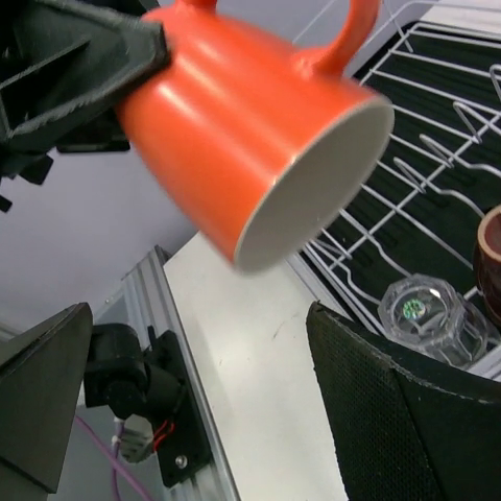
**Question:** Quick one: is the orange mug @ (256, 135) closer to the lens than the brown cup, or farther?
A: farther
B: closer
**Answer:** B

**Question:** Should the gripper move right or left so that it ends up farther from the orange mug?
A: right
B: left
**Answer:** B

**Question:** Assuming the orange mug stays put, should the brown cup be carried down or up in the picture to reach it?
A: down
B: up
**Answer:** B

**Question:** Would the brown cup need to be nudged right or left to be horizontally centred in the image?
A: left
B: right
**Answer:** A

